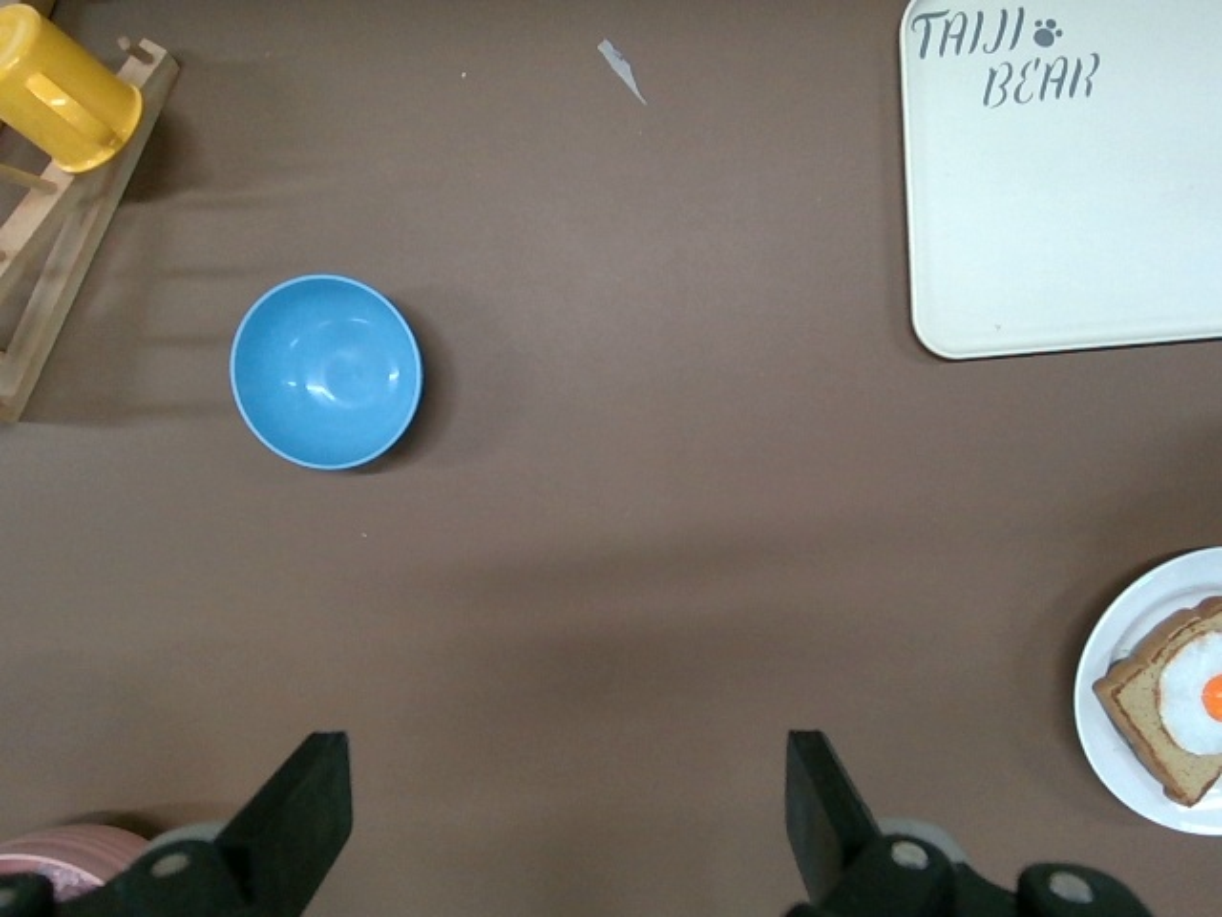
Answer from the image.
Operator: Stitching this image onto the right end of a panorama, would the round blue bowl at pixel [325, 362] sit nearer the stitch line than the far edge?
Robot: yes
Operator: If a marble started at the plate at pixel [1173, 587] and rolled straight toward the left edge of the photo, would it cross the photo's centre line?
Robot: yes
